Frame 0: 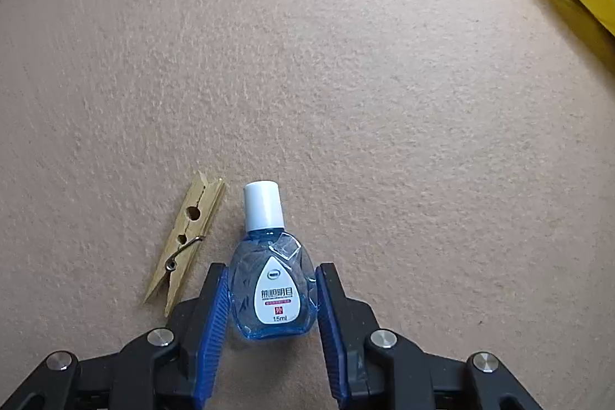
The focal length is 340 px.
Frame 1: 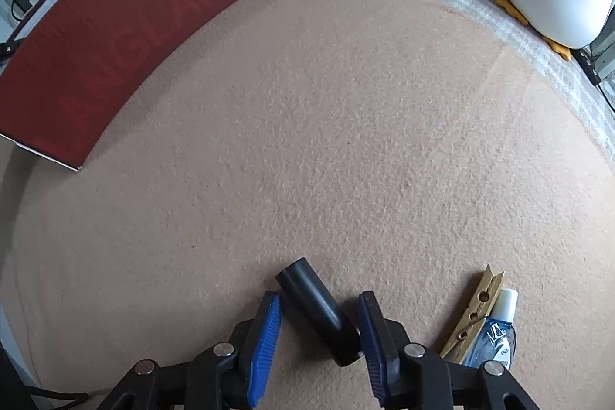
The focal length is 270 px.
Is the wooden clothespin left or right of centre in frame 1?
right
